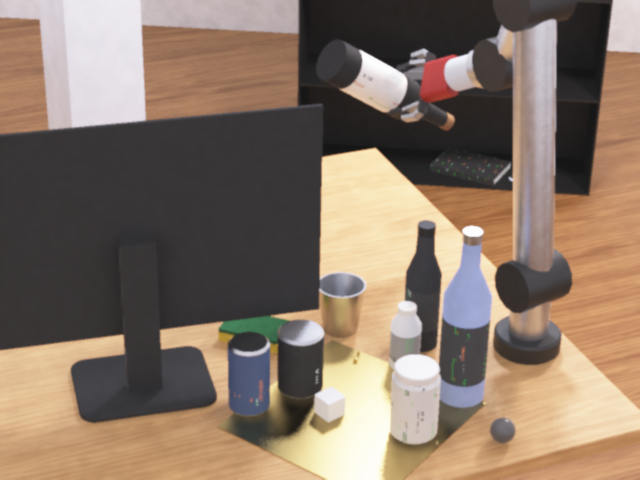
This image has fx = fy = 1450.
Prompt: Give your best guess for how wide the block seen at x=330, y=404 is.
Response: About 5 cm

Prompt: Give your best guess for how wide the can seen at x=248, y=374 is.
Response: About 6 cm

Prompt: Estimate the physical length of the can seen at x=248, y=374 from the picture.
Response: About 13 cm

